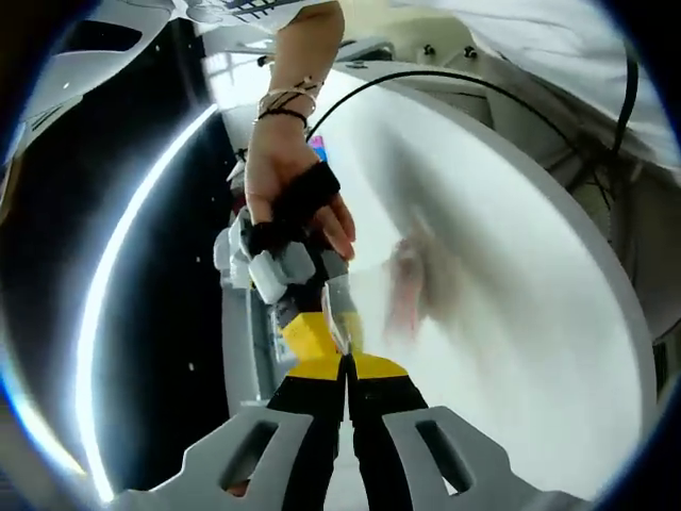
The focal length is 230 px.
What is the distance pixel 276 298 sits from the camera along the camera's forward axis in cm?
16.7

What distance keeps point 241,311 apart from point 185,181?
2.37 metres

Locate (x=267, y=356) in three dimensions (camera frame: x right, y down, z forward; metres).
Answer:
(-0.996, 1.303, 2.600)

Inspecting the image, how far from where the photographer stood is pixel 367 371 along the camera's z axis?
84mm

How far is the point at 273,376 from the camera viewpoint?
2.50 meters

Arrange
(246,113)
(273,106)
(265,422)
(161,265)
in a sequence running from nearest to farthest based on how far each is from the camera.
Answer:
(265,422), (273,106), (161,265), (246,113)

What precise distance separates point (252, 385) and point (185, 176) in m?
3.47

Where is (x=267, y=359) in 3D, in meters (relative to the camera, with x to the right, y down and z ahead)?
(-0.978, 1.320, 2.540)

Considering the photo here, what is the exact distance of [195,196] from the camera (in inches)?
125.97

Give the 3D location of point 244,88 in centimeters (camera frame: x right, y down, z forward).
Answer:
(-203.6, -337.8, 331.6)

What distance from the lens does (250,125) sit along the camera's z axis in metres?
4.21

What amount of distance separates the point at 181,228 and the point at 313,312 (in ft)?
11.63

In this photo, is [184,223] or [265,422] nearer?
[265,422]

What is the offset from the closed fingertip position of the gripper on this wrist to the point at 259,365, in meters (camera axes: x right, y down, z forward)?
(-0.968, 1.201, 2.093)

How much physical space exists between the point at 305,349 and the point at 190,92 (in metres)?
5.22

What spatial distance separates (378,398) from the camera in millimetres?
67

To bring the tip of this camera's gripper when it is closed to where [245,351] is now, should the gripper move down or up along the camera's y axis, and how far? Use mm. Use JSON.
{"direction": "down", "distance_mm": 1346}

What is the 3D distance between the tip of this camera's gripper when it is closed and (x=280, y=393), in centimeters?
6.0

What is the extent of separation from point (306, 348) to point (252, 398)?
10.363 feet

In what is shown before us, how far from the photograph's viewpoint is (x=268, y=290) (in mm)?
166

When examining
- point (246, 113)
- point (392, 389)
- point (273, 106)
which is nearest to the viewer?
point (392, 389)

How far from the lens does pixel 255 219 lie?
0.650 feet

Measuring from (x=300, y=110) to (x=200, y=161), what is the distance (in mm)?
4559

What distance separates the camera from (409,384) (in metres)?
0.07

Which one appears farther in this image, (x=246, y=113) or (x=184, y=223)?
(x=246, y=113)

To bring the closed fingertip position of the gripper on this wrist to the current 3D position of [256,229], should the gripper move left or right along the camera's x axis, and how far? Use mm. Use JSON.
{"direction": "left", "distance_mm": 76}

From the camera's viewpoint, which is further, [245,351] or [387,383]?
[245,351]
